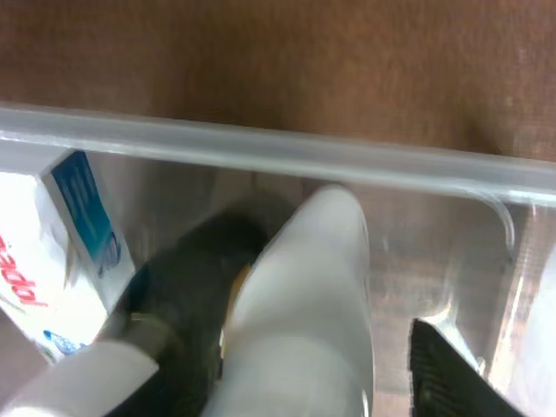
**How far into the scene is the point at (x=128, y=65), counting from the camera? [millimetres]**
175 mm

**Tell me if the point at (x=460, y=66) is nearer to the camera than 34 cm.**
yes

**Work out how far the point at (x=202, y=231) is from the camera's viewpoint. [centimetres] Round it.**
18 cm

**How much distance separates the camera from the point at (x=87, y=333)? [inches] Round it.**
6 in

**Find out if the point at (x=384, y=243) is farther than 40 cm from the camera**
no

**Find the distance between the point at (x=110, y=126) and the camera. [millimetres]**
183 mm

